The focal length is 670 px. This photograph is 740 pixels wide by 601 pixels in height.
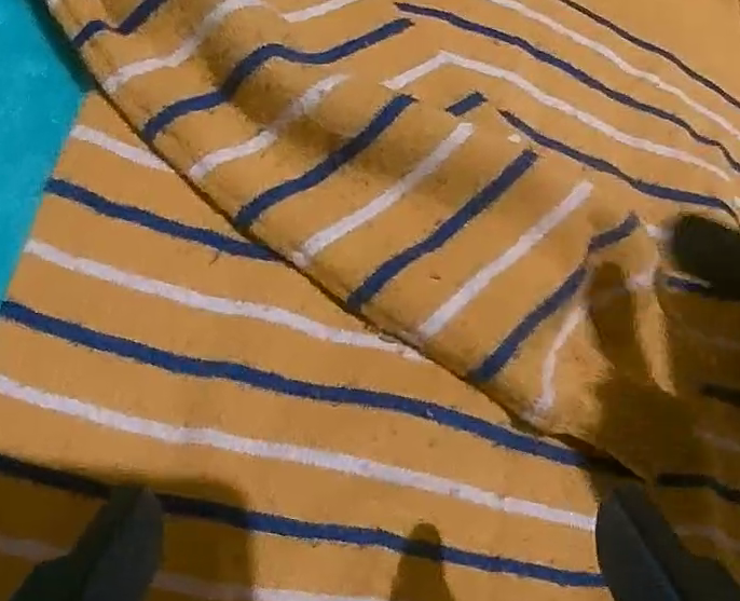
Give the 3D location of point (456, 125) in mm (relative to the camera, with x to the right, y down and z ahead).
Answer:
(26, -53, 195)

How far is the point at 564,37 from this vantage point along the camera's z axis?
0.27 m

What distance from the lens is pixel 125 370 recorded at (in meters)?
0.17

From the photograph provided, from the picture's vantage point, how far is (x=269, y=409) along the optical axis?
0.18m

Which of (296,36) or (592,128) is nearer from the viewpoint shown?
(296,36)

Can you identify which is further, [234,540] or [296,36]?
[296,36]

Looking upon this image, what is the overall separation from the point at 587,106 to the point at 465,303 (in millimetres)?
118

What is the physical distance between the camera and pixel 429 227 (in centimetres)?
20.0

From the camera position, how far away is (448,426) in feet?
0.63

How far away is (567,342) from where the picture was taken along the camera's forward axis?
211 millimetres

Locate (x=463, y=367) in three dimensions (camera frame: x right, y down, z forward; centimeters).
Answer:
(2.8, 2.0, 19.6)

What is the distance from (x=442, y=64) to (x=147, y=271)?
0.439 ft

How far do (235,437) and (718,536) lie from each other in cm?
17.6

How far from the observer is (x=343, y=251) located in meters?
0.19

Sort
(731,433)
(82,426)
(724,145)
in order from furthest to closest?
(724,145)
(731,433)
(82,426)

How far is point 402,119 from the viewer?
193 mm

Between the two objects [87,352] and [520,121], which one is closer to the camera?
[87,352]

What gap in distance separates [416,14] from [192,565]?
0.688 feet

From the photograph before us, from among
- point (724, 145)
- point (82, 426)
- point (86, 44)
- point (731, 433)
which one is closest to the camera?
point (82, 426)

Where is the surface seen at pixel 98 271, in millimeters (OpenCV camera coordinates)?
(-77, -8, 177)

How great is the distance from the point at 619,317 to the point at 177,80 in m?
0.17

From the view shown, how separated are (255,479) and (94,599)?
3.54 inches

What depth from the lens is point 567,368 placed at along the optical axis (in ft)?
0.69
